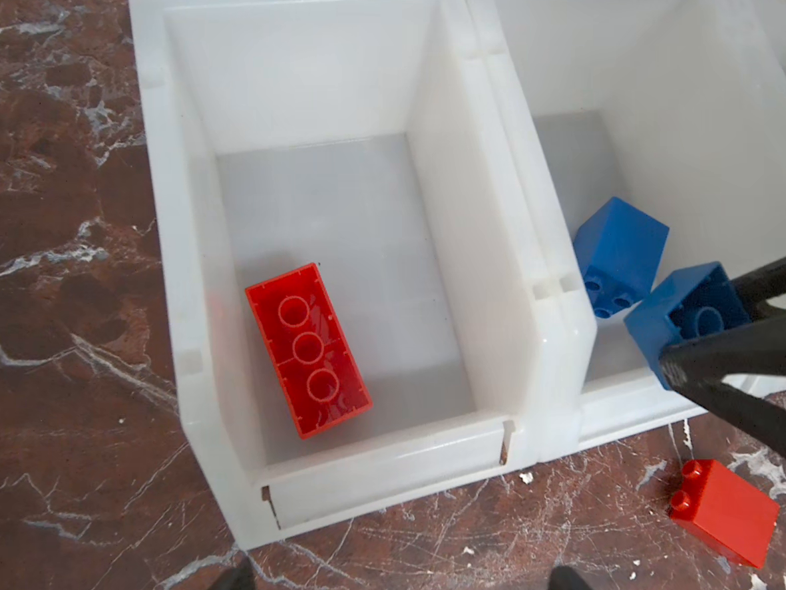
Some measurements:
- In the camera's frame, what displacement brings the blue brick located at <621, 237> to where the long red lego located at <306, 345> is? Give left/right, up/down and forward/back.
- left by 14.5 centimeters; down by 4.8 centimeters; back by 2.0 centimeters
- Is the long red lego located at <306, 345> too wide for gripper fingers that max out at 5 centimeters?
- no
